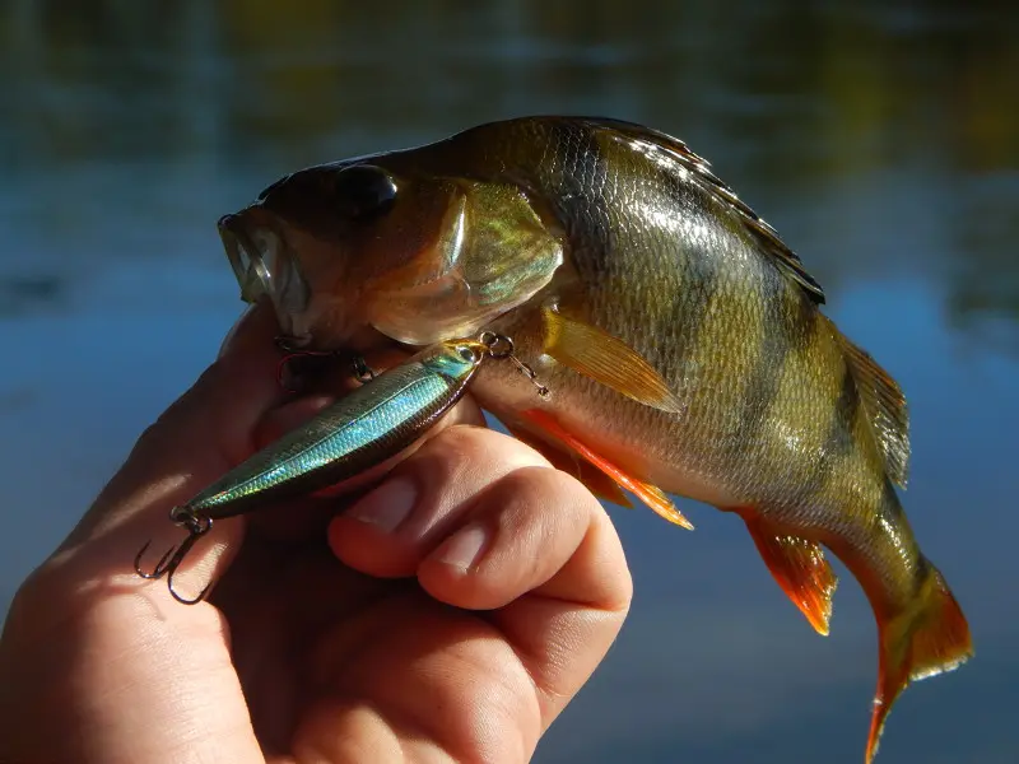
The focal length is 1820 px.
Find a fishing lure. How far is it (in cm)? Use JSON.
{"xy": [334, 443], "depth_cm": 29.6}
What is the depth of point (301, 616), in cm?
36.8
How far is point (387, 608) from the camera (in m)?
0.359
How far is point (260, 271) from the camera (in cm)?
32.0
